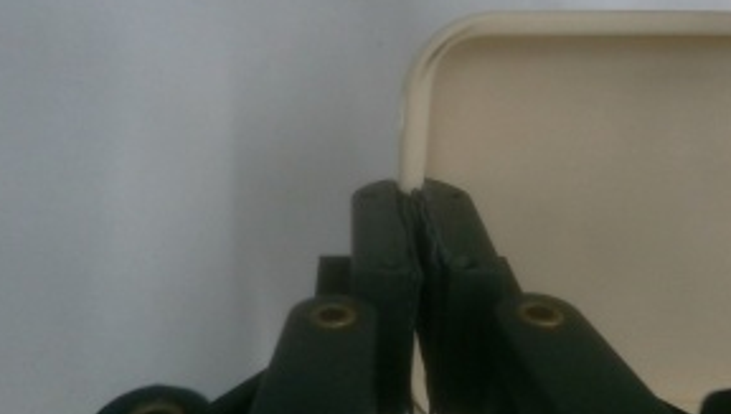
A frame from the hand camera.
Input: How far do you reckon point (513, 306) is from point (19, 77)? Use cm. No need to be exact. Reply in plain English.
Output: Roughly 16 centimeters.
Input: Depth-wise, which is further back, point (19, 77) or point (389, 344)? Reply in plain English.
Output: Point (19, 77) is further away.
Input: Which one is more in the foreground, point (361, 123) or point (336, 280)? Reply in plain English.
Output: Looks like point (336, 280).
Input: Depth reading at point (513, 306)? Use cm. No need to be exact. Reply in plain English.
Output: Its depth is about 7 centimeters.
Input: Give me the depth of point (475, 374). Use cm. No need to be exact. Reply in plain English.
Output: Somewhere near 8 centimeters.
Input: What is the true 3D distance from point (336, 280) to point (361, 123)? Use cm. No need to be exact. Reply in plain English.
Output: Approximately 11 centimeters.
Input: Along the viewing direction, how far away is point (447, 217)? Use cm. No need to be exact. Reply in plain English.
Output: 9 centimeters from the camera.
